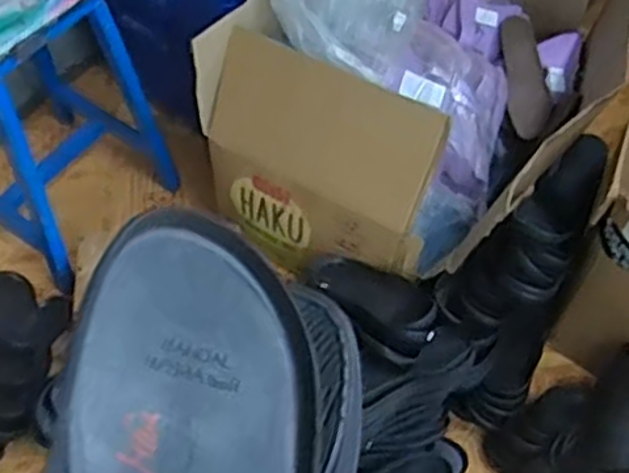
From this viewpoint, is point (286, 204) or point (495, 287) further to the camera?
point (286, 204)

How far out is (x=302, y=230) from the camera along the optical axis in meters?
1.392

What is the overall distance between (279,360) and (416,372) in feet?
2.740

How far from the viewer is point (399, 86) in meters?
1.321

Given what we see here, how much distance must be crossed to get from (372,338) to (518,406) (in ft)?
0.915

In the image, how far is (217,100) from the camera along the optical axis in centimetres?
137.5

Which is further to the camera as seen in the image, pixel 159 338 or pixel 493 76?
pixel 493 76

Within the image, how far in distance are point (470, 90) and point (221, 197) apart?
1.592ft

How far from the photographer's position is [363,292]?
127.4cm

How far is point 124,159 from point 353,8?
2.057 feet

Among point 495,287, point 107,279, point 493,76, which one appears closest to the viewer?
point 107,279

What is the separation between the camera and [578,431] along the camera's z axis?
1144mm

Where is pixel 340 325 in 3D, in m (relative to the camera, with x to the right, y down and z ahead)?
(0.012, 0.040, 0.358)

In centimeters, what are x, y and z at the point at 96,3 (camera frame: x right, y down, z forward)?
(-32.7, -34.6, 122.3)

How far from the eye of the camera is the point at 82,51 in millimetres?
1707

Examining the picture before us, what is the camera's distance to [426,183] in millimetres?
1232

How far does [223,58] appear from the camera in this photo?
1.328 meters

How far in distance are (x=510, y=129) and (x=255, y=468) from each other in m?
1.206

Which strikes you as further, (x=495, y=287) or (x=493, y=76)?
(x=493, y=76)

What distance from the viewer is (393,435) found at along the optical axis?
113.9 centimetres

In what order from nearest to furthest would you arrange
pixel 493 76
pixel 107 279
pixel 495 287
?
pixel 107 279 → pixel 495 287 → pixel 493 76

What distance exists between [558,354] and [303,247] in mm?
476

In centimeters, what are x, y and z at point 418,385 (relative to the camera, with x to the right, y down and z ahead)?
(15.0, 21.7, 114.9)
